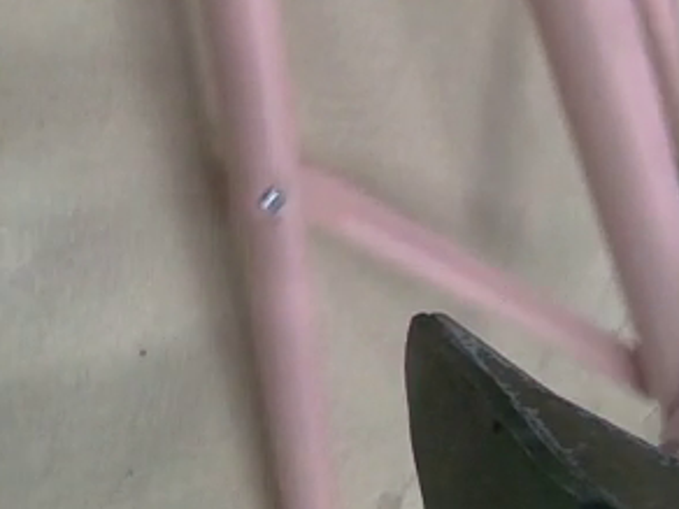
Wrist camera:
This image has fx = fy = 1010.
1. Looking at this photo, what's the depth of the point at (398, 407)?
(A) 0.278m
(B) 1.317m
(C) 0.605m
A
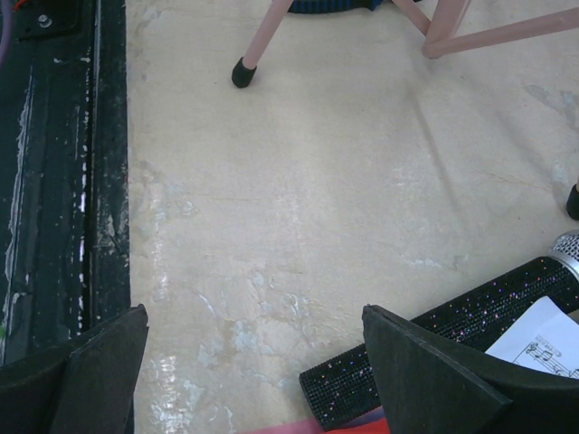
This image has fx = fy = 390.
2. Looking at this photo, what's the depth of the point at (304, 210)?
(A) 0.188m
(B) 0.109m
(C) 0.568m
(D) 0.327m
D
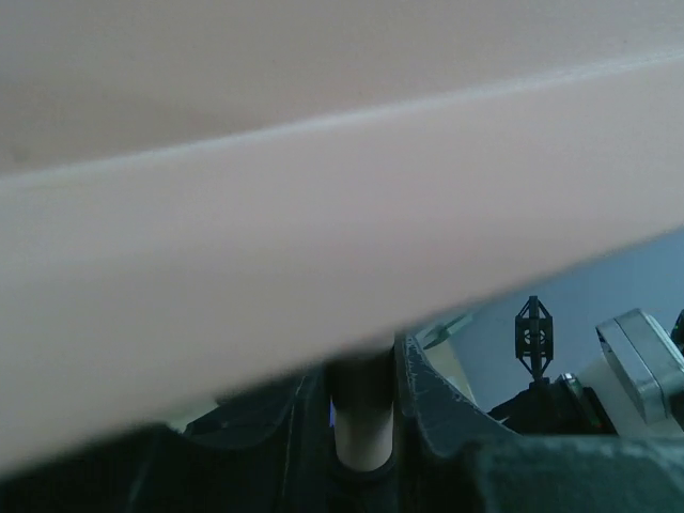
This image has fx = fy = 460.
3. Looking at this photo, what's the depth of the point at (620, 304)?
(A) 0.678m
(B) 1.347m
A
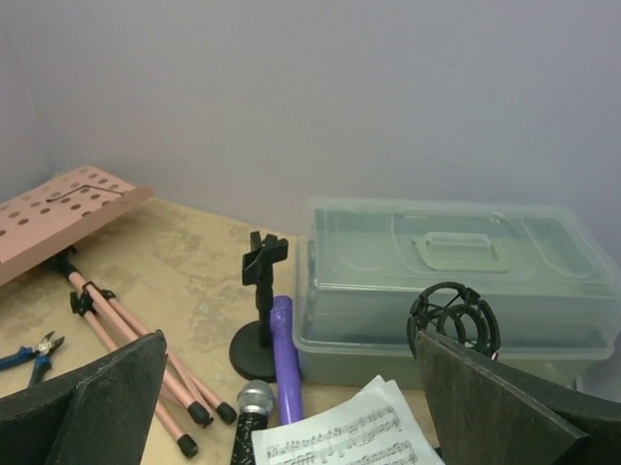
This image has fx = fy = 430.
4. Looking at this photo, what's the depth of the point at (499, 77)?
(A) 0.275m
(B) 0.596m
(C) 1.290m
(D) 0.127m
B
